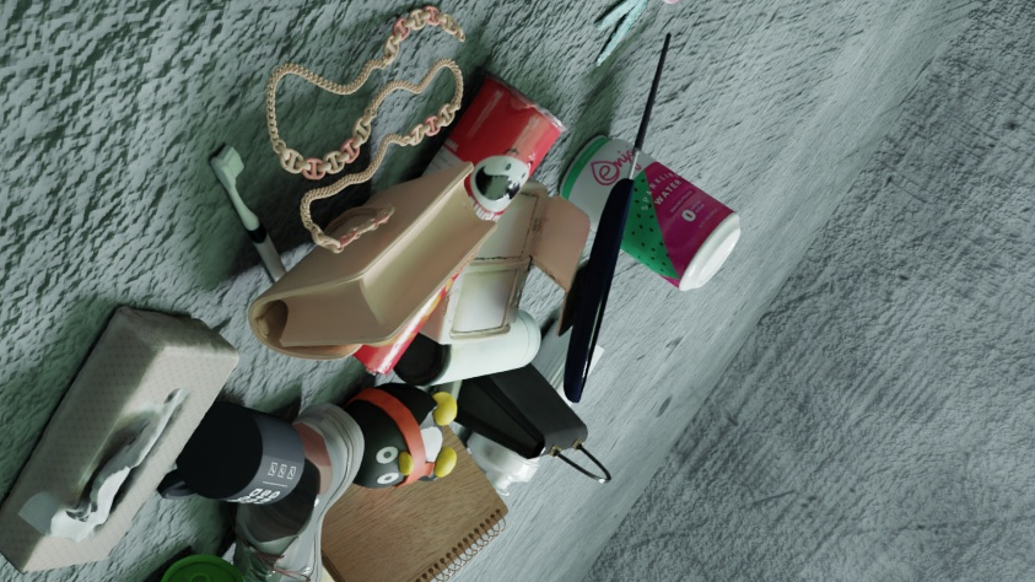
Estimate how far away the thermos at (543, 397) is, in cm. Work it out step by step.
Edges: (555, 320), (603, 483)
Physical span across the view ≈ 21.5 cm
Apparent span = √((603 - 555)² + (483 - 320)²) = 170 px
Focal length ≈ 1130 px
Distance from the camera = focal length · physical span / apparent span = 1130 · 21.5 / 170 = 142.9 cm
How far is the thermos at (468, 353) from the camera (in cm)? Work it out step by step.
Edges: (394, 370), (540, 333)
Physical span across the view ≈ 14.8 cm
Apparent span = √((540 - 394)² + (370 - 333)²) = 151 px
Distance from the camera = focal length · physical span / apparent span = 1130 · 14.8 / 151 = 110.8 cm
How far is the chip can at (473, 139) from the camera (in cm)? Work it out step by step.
Edges: (531, 100), (355, 357)
Physical span across the view ≈ 23.8 cm
Apparent span = √((531 - 355)² + (357 - 100)²) = 311 px
Distance from the camera = focal length · physical span / apparent span = 1130 · 23.8 / 311 = 86.5 cm
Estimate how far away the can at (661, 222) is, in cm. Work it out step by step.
Edges: (572, 160), (724, 262)
Physical span across the view ≈ 18.0 cm
Apparent span = √((724 - 572)² + (262 - 160)²) = 183 px
Distance from the camera = focal length · physical span / apparent span = 1130 · 18.0 / 183 = 111.1 cm
